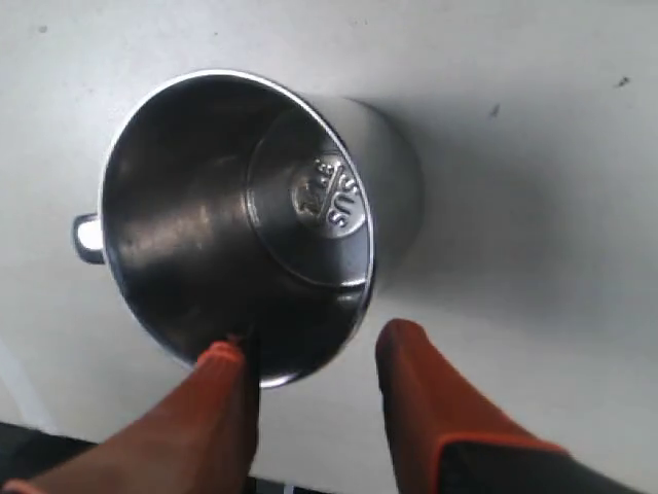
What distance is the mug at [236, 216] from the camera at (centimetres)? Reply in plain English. The mug at [236, 216] has a depth from the camera of 20.3 centimeters.
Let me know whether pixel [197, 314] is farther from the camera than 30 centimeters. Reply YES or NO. NO.
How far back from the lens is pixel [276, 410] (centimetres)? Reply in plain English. The distance between the camera and pixel [276, 410] comes out to 23.4 centimeters.
